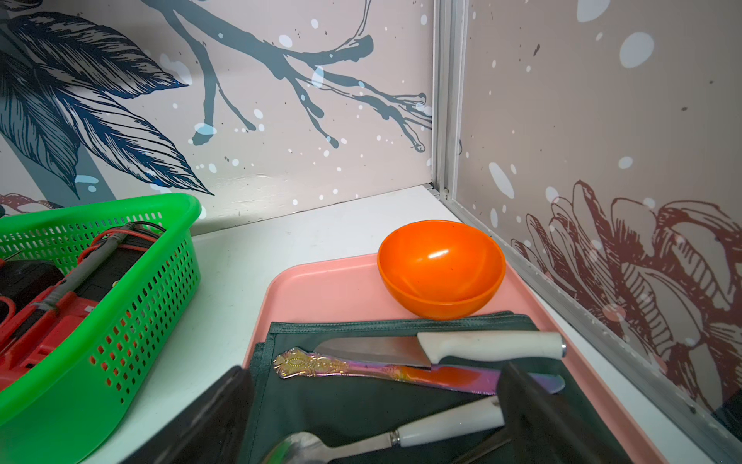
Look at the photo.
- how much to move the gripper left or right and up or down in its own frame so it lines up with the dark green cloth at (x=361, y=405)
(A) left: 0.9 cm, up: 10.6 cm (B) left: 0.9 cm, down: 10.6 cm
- (B) left: 0.9 cm, down: 10.6 cm
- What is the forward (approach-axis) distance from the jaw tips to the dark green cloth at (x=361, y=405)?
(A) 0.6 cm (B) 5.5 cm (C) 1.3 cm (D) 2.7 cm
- (B) 5.5 cm
